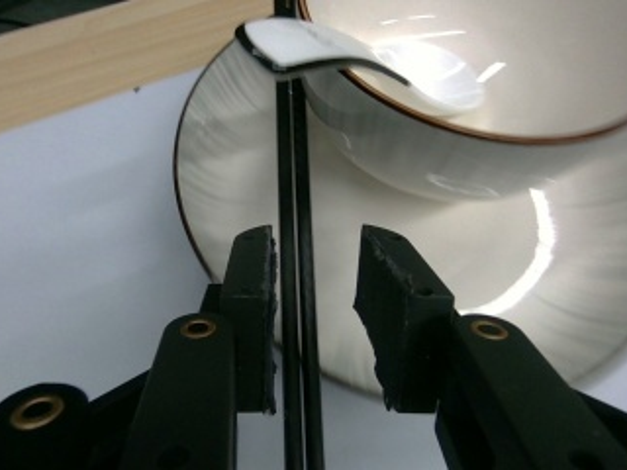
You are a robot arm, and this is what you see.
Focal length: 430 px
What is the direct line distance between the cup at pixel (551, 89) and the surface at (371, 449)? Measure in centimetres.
Roughly 14.2 cm.
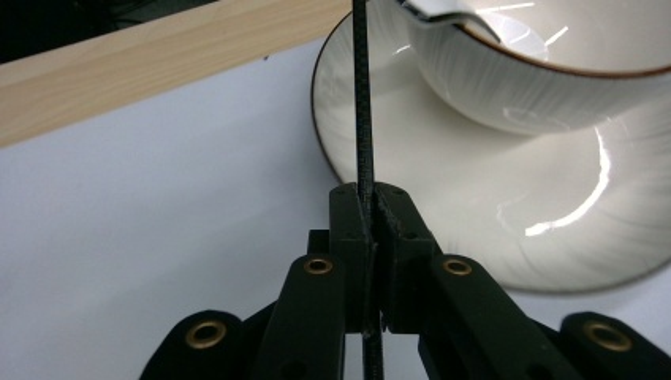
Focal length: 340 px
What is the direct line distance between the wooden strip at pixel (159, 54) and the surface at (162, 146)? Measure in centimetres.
Roughly 9.6 cm.
